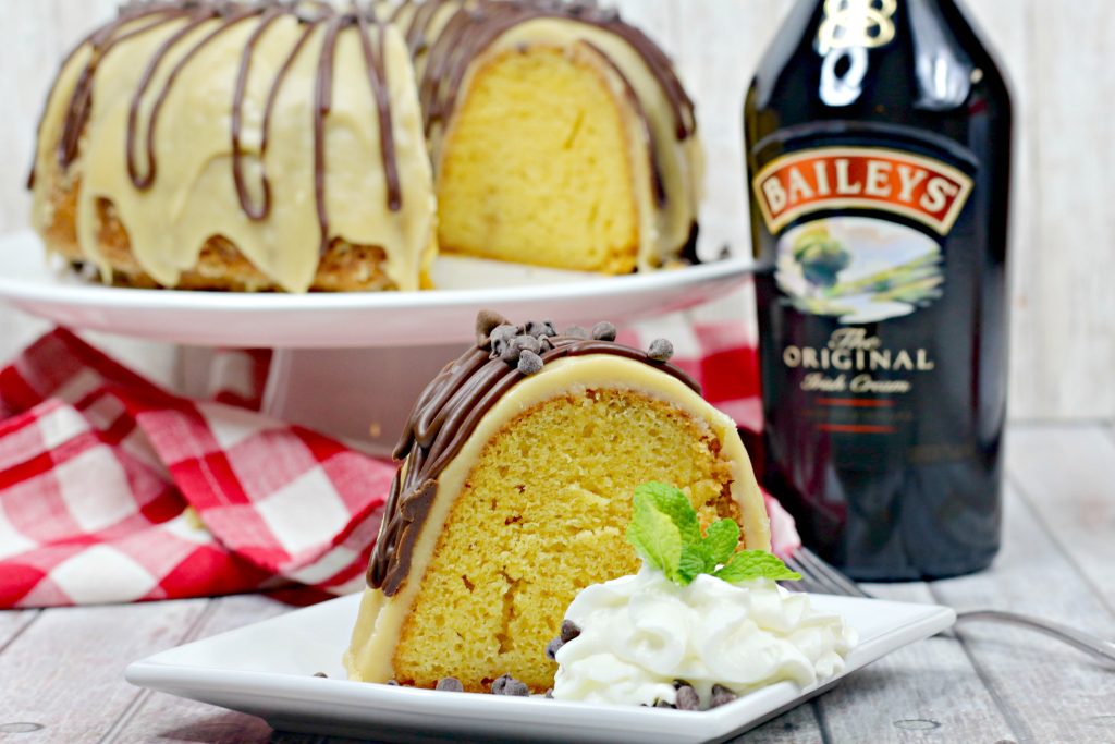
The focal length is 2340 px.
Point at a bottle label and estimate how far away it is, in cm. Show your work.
Location: (862, 292)
Endpoints: (855, 142), (866, 466)
Span in the image = √((866 - 855)² + (466 - 142)²) = 324 px
Real span ≈ 10.1 cm
Distance = focal length × real span / span in the image = 2340 × 10.1 / 324 = 72.9 cm
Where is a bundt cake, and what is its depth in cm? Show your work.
Location: (531, 498)
Endpoints: (348, 671), (676, 367)
Span in the image = √((676 - 348)² + (671 - 367)²) = 447 px
Real span ≈ 11.6 cm
Distance = focal length × real span / span in the image = 2340 × 11.6 / 447 = 60.7 cm
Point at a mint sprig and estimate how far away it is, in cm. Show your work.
Location: (687, 543)
Endpoints: (634, 513), (796, 580)
Span in the image = √((796 - 634)² + (580 - 513)²) = 175 px
Real span ≈ 4.3 cm
Distance = focal length × real span / span in the image = 2340 × 4.3 / 175 = 57.5 cm
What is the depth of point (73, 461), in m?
0.799
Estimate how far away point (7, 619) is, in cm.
72.4
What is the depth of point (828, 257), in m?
0.728
